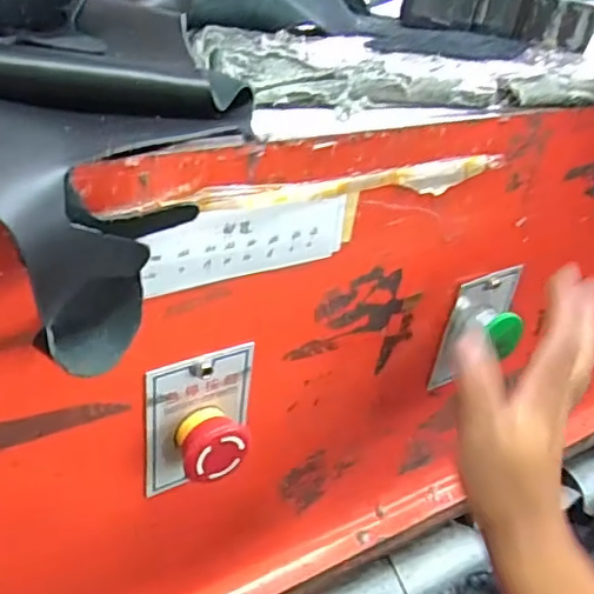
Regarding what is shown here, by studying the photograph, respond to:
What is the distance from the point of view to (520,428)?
1.207 ft

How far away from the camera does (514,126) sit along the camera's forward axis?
0.366m

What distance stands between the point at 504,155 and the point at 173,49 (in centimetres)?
19.0

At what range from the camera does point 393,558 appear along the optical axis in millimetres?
571

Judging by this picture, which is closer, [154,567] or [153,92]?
[153,92]

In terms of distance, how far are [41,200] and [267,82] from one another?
148 millimetres

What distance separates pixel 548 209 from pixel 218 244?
0.241 m

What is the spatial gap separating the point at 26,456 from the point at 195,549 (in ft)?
0.564

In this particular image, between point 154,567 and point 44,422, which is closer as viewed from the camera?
point 44,422

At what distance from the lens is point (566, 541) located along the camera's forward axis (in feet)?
1.199

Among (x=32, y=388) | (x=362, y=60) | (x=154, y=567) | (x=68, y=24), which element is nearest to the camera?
(x=32, y=388)

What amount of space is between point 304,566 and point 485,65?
36.1cm

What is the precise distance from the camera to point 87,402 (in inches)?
12.09

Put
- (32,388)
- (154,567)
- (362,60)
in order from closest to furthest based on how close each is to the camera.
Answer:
(32,388) < (362,60) < (154,567)

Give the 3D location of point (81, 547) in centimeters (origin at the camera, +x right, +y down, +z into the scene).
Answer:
(-11.9, 13.8, 36.2)

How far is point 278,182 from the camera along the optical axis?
0.980ft

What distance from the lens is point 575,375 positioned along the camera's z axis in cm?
38.7

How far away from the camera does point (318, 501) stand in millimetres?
476

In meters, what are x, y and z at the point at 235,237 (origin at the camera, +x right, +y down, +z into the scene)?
(-0.028, -0.027, 0.301)

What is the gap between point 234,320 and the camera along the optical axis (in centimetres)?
33.0

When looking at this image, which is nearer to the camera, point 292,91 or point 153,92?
point 153,92

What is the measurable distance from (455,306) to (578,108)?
0.462 ft

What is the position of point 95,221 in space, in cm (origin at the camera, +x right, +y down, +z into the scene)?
(-7.4, -2.8, 24.3)
